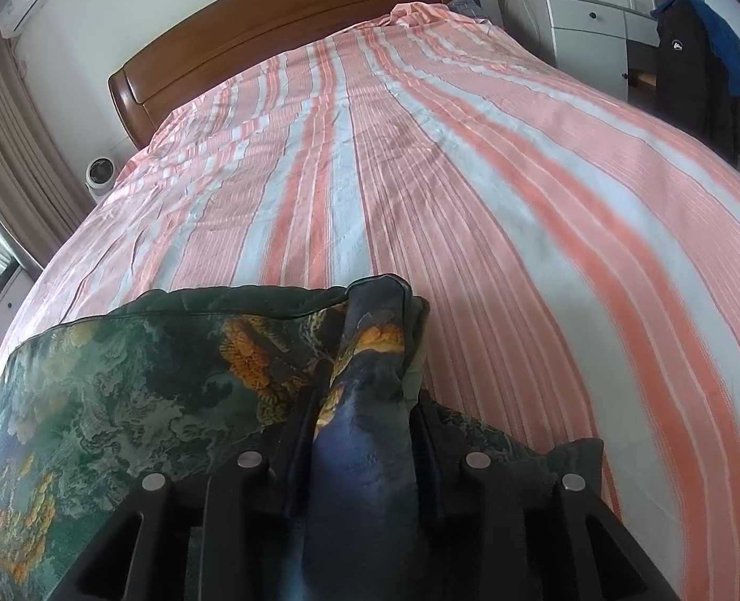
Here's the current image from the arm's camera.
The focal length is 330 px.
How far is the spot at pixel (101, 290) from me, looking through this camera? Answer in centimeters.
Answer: 31 centimeters
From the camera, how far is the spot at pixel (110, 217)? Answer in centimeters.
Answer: 58 centimeters
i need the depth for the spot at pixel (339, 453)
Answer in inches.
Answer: 3 inches
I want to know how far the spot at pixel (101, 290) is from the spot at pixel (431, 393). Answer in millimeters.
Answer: 412 millimeters
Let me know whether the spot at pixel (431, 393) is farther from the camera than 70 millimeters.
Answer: Yes
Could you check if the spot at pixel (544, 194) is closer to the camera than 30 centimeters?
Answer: Yes
